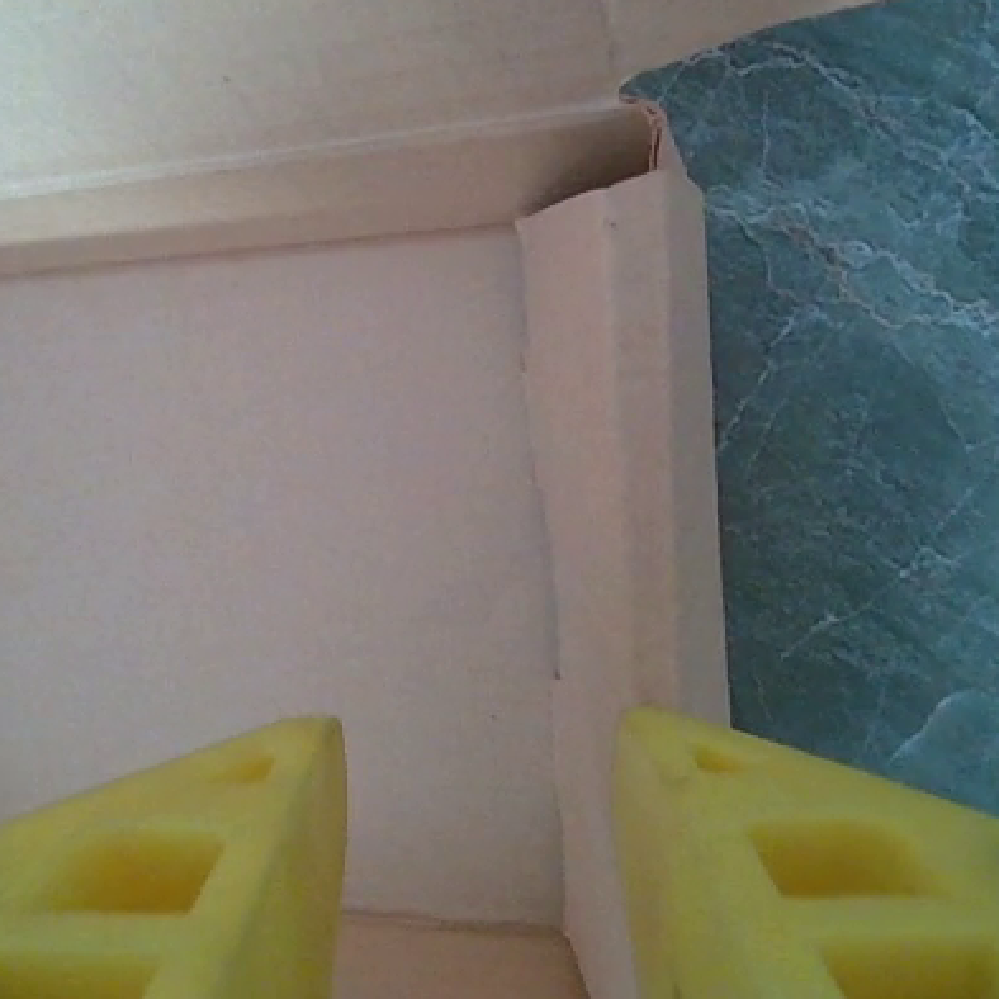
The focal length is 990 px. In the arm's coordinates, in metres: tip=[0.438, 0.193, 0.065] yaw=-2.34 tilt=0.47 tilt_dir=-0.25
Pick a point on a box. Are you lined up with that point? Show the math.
Box: pixel (201, 209)
Where the gripper would land: (549, 635)
Error right in the image ≈ -0.039 m
Error up in the image ≈ 0.055 m
Image right, in the arm's axes = (cos(yaw), sin(yaw)) = (cos(-2.34), sin(-2.34)) = (-0.696, -0.718)
Image up, in the arm's axes = (-sin(yaw), cos(yaw)) = (0.718, -0.696)
Move = error right × image right + error up × image up = -0.039 × (-0.696, -0.718) + 0.055 × (0.718, -0.696) = (0.067, -0.010) m
Target = tip + move = (0.438, 0.193) + (0.067, -0.010) = (0.505, 0.183) m
Length of the move = √(0.067² + (-0.010)²) = 0.068 m
Lined up (within 0.02 m)? 0.068 ≥ 0.02, so no
